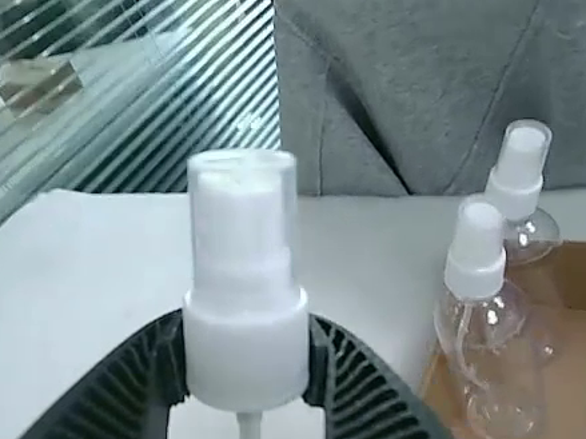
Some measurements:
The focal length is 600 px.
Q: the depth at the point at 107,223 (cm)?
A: Close to 64.7 centimeters.
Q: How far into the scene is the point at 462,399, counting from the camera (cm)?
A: The point at 462,399 sits about 32.0 centimeters away.
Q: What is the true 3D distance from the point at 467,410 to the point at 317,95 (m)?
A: Roughly 0.242 meters.
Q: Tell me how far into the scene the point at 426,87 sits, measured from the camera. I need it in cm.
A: The camera is 39.7 centimeters from the point at 426,87.
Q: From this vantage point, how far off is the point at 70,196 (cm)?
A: The depth is 73.1 centimeters.
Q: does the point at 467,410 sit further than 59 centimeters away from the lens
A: Nope
